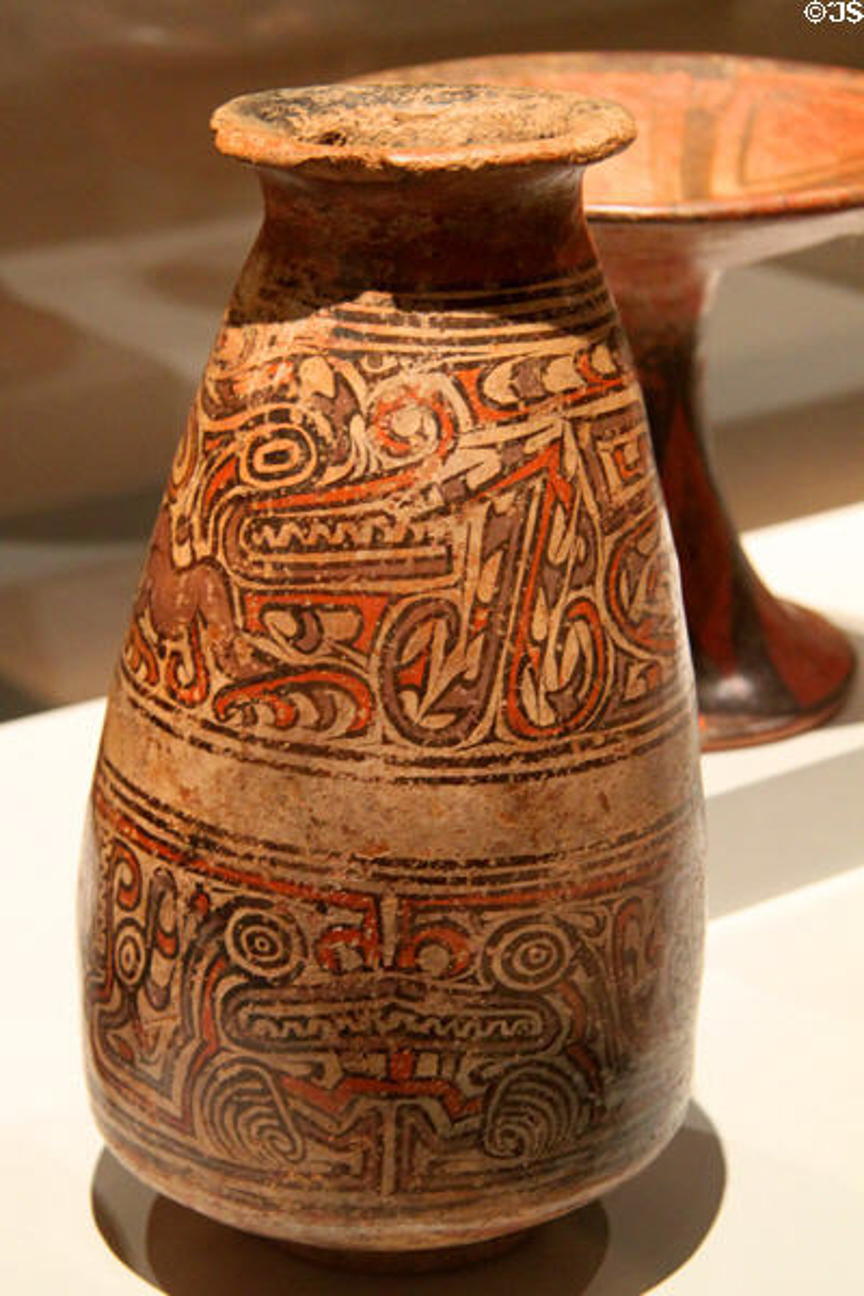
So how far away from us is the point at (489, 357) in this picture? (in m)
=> approx. 0.691 metres
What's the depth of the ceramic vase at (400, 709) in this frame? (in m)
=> approx. 0.693 metres
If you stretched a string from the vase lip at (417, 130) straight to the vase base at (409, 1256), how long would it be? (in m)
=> approx. 0.268 metres
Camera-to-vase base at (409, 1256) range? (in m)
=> approx. 0.778 metres
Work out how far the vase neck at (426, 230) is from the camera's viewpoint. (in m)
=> approx. 0.688 metres
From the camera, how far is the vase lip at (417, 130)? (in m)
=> approx. 0.719 metres
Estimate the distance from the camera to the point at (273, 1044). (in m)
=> approx. 0.714 metres
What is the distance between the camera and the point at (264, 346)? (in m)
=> approx. 0.701 metres
